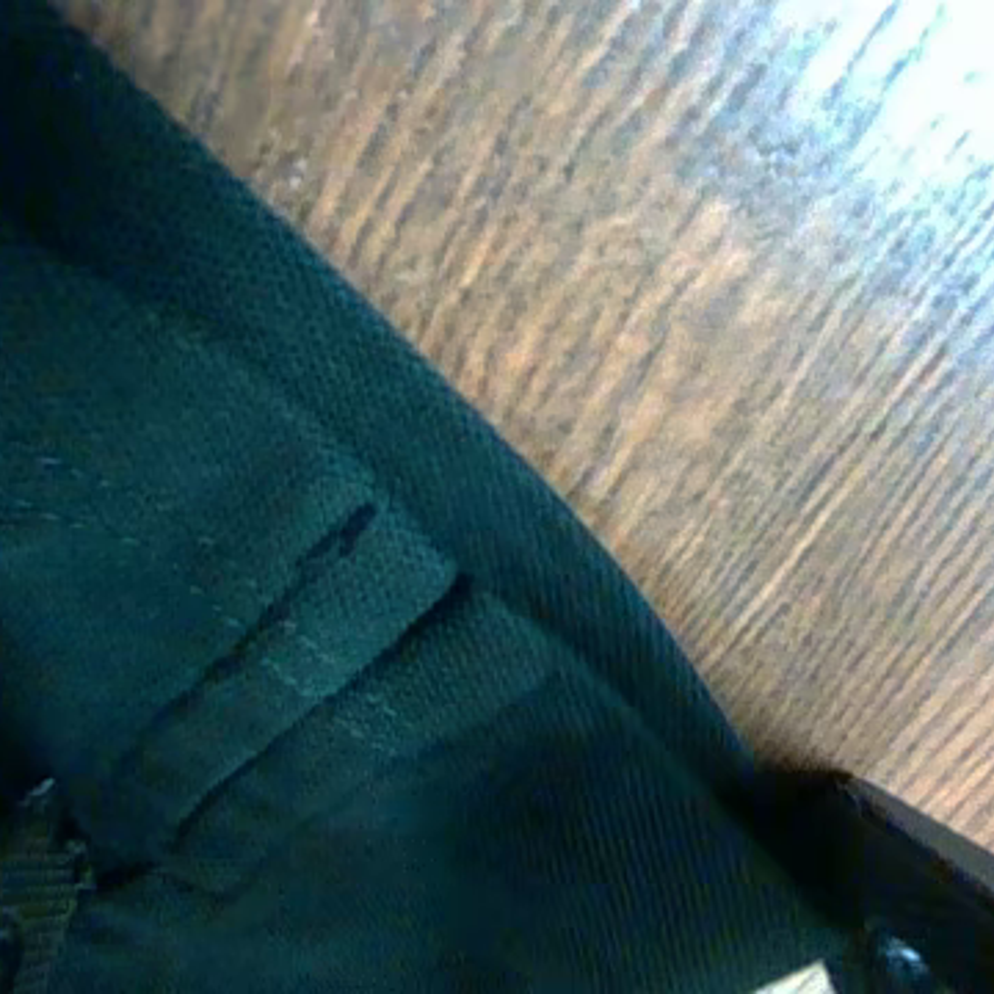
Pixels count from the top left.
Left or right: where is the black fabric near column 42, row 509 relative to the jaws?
Looks like left.
